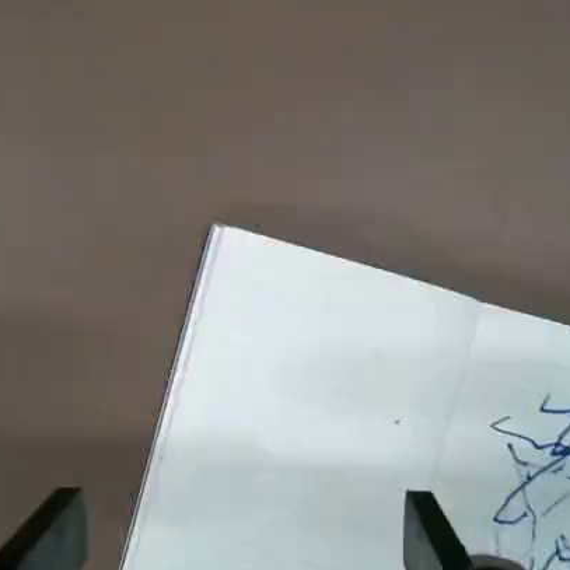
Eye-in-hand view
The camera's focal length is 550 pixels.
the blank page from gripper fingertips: 12 centimeters.
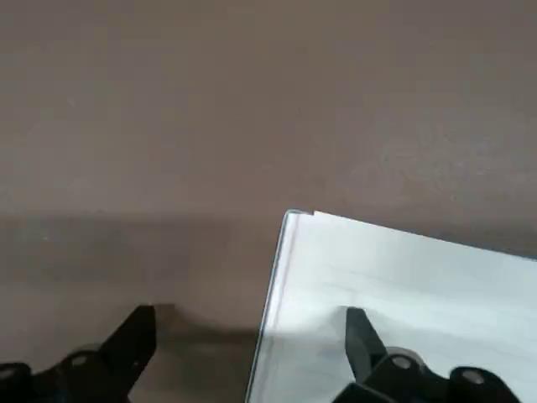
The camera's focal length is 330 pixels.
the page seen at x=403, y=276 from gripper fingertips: 7 centimeters.
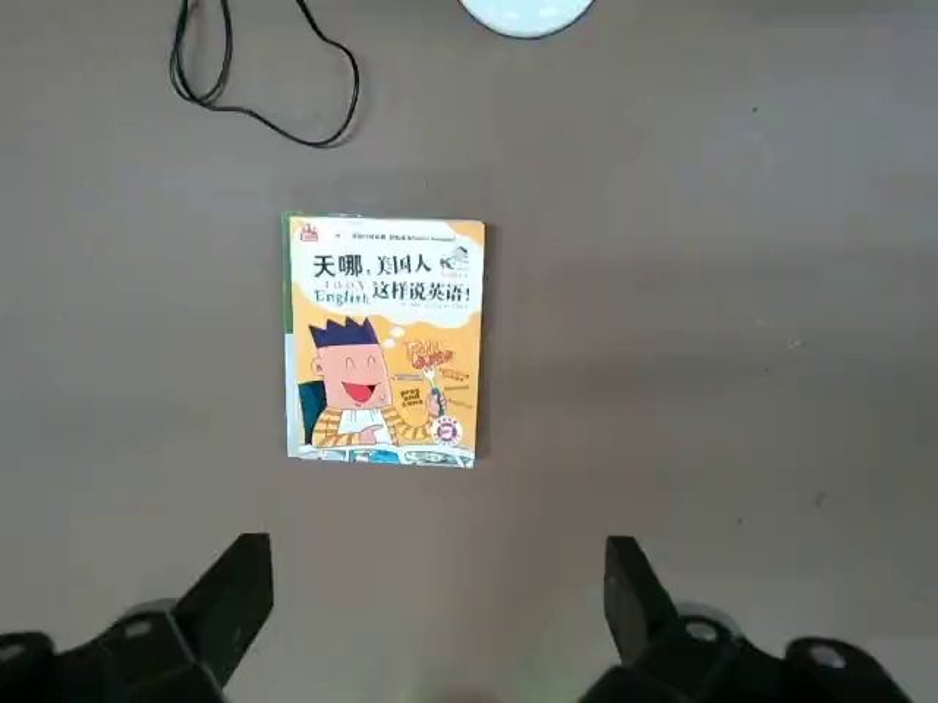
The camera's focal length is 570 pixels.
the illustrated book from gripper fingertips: 39 centimeters.
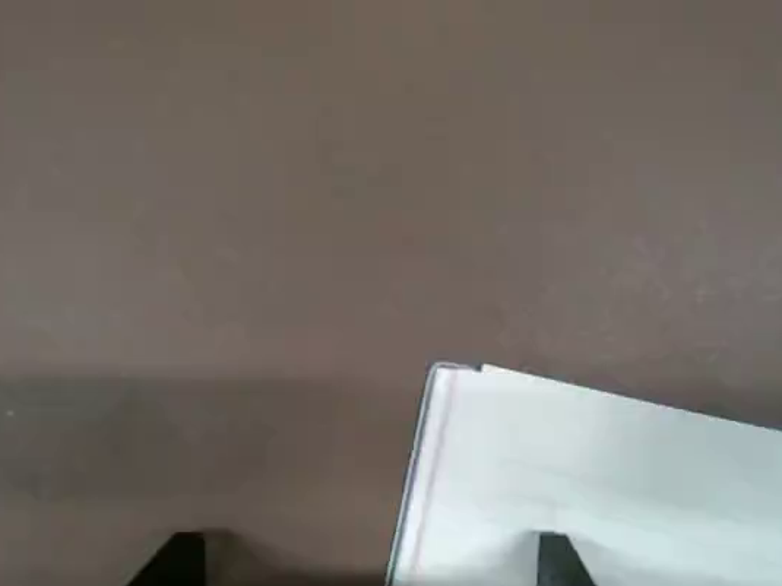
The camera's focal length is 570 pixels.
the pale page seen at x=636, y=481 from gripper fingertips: 7 centimeters.
